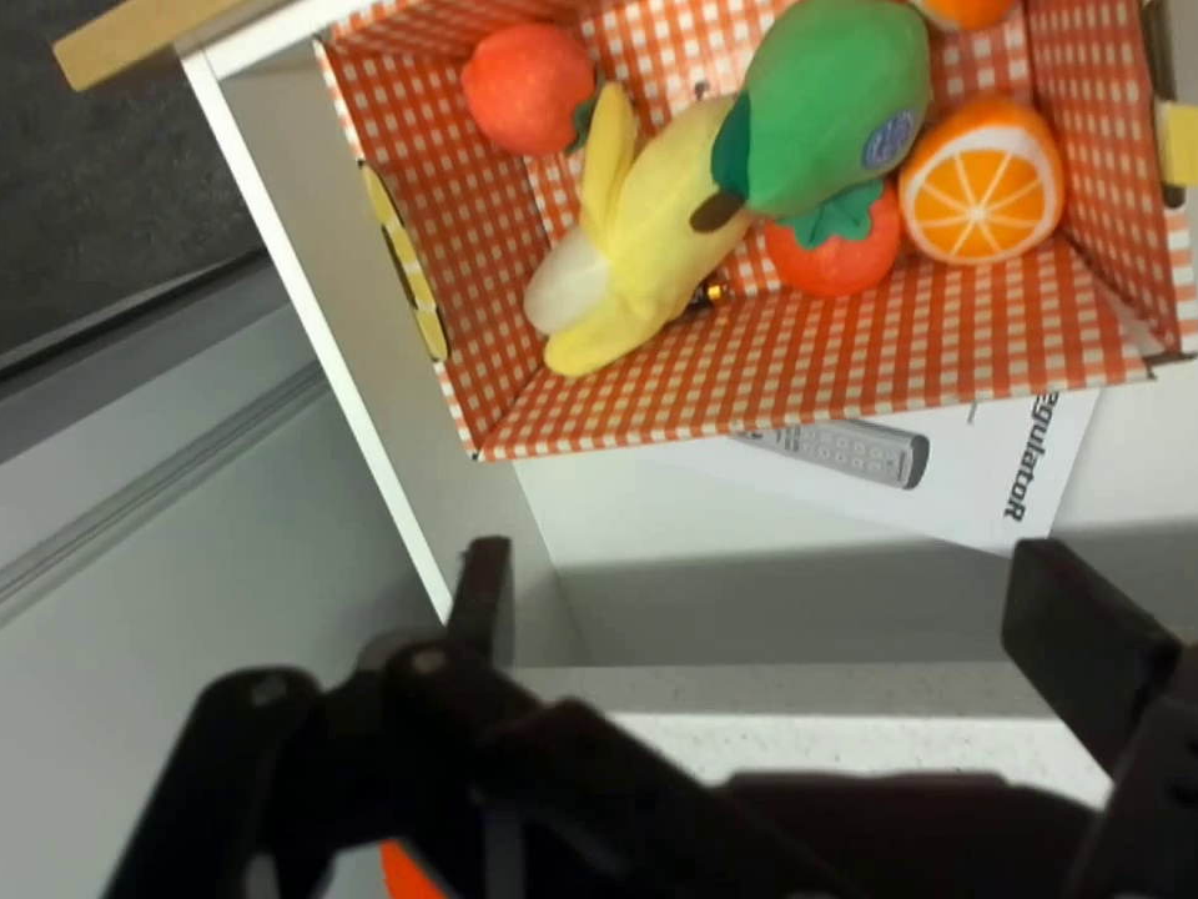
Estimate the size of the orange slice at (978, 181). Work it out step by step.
Actual span ≈ 5.5 cm
Edge pixels: (947, 115), (1014, 257)
Span in the image = sqrt((1014 - 947)^2 + (257 - 115)^2) = 157 px
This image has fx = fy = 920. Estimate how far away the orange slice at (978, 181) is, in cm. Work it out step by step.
Distance from the camera = focal length * actual span / span in the image = 920 * 5.5 / 157 = 32.2 cm
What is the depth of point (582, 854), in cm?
8.3
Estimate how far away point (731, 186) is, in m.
0.322
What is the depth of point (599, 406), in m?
0.373
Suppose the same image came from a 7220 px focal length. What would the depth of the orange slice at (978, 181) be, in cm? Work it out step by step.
Distance from the camera = focal length * actual span / span in the image = 7220 * 5.5 / 157 = 252.9 cm
